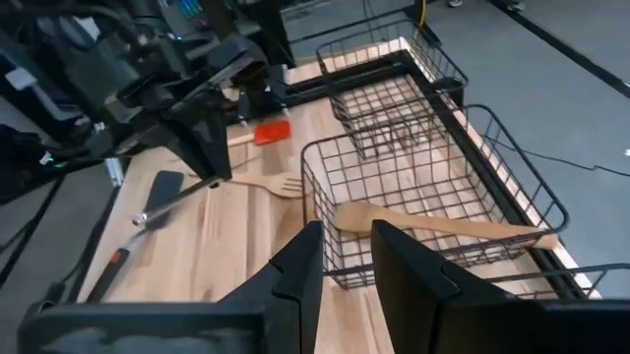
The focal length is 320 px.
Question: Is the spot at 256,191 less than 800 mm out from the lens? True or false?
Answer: true

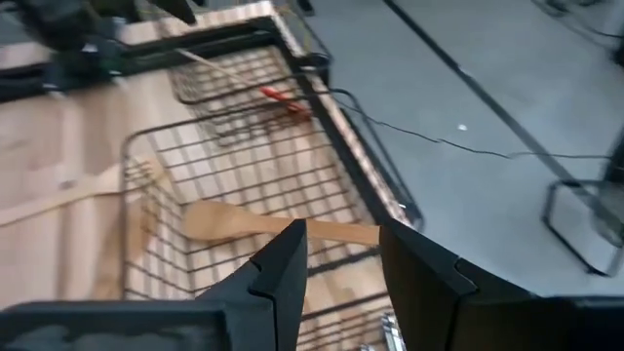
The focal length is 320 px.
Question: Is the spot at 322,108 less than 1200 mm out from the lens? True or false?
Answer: true

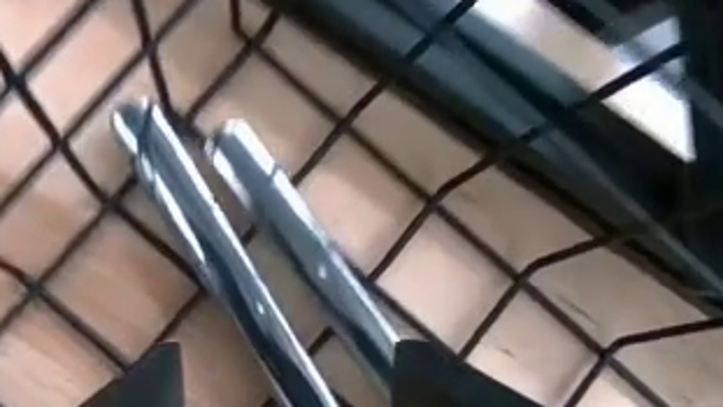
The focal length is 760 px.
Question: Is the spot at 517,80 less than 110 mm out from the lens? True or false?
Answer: false

